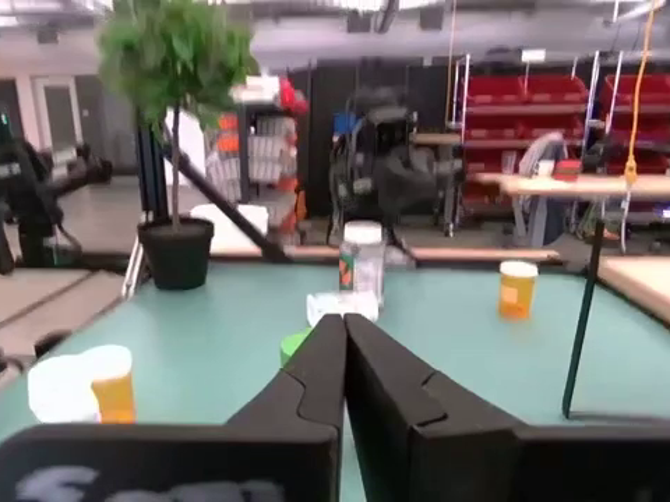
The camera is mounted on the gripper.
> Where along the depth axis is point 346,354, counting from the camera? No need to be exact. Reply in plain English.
Looking through the camera, point 346,354 is about 3 inches away.
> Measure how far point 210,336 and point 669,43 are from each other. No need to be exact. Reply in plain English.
Measured point to point, point 210,336 and point 669,43 are 194 inches apart.
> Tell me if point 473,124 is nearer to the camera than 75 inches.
No
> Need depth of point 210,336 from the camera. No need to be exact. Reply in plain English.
Looking through the camera, point 210,336 is about 21 inches away.
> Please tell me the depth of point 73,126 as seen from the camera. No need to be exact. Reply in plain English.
The estimated depth of point 73,126 from the camera is 172 inches.
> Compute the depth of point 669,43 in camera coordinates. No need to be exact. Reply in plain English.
The camera is separated from point 669,43 by 159 inches.
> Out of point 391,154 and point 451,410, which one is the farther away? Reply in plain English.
Of the two, point 391,154 and point 451,410, the farther is point 391,154.
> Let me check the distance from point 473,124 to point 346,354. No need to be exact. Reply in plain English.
The real-world distance between point 473,124 and point 346,354 is approximately 159 inches.
